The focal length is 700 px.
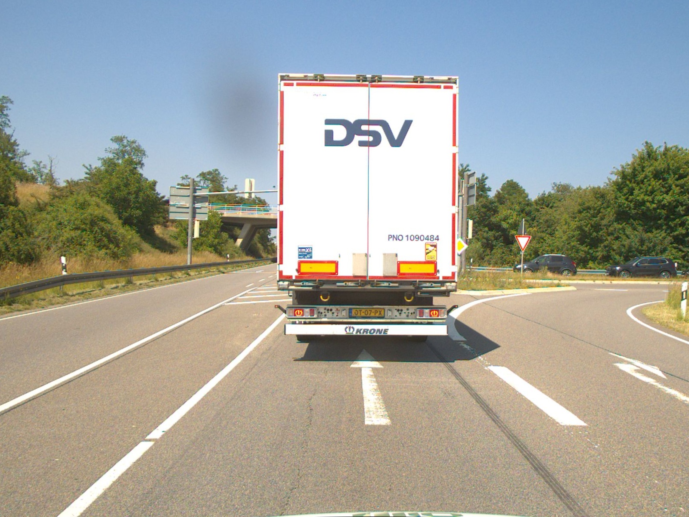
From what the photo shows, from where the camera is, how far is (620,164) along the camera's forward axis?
55.6m

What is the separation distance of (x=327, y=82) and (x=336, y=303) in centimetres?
447

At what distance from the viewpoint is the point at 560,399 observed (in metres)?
7.51

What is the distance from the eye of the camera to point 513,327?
1494 centimetres

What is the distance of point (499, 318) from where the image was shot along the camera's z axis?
17006 millimetres

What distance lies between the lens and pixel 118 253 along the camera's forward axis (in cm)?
3827

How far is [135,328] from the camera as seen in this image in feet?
47.7

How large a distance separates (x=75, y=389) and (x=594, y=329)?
36.5 feet

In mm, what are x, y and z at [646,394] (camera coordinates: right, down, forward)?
(3393, 1455, 7701)

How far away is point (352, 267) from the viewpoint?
33.5ft

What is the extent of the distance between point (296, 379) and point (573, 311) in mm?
13866

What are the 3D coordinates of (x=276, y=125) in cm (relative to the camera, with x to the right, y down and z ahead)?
(-95, -177, 975)

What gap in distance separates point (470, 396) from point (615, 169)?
53878 millimetres

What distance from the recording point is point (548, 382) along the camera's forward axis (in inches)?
335

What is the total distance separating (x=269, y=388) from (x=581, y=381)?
3.86m

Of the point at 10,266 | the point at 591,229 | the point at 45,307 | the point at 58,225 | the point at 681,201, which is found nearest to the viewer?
the point at 45,307

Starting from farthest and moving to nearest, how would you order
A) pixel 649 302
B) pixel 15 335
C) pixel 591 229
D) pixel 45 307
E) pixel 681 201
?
1. pixel 591 229
2. pixel 681 201
3. pixel 649 302
4. pixel 45 307
5. pixel 15 335

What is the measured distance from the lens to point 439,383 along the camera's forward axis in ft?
28.3

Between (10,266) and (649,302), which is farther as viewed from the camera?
(10,266)

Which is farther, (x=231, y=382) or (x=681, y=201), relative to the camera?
(x=681, y=201)

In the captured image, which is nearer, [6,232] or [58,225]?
[6,232]

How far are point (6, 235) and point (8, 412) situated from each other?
2559 centimetres

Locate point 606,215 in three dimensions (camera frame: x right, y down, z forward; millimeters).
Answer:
(21614, -3394, 56670)
